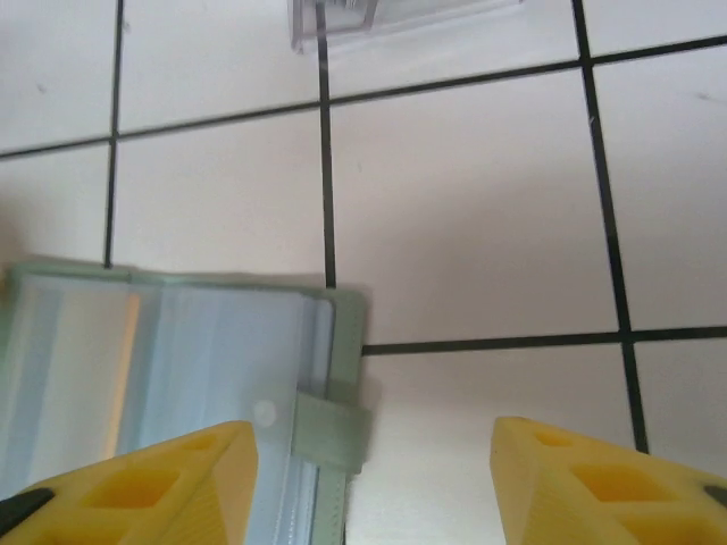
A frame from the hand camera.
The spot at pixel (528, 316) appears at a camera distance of 15cm.
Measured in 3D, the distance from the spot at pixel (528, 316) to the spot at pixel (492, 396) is 3cm.
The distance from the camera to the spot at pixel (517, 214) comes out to 16cm.
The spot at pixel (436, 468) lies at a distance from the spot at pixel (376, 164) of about 11cm.
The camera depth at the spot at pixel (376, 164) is 17cm.
